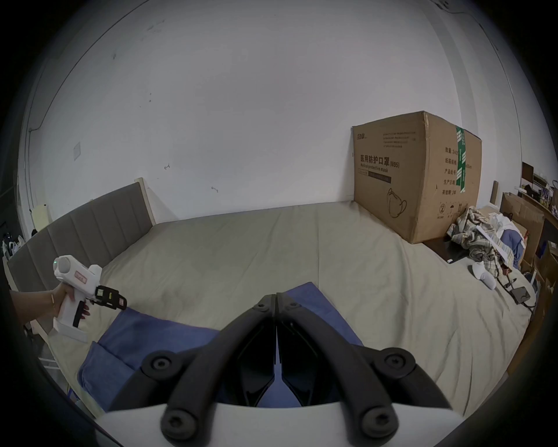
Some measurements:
At what distance from the camera does the large cardboard box located at (413, 178) appear in inches?
Answer: 18.4 inches
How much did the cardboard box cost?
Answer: The photo can't show what the cardboard box cost, so I can't tell.
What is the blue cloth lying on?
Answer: The blue cloth is lying on the pale cover of the bed.
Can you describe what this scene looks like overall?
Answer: A bed with a pale cover and a grey padded headboard stands against a plain white wall. A blue cloth is spread on the bed, a big cardboard box sits towards the right beside a pile of clutter, and a hand on the left holds a white handheld device with a black end. Dark gripper fingers reach in from the bottom of the view.
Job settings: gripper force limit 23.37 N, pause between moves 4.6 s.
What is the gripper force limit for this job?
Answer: The gripper force limit is 23.37 N.
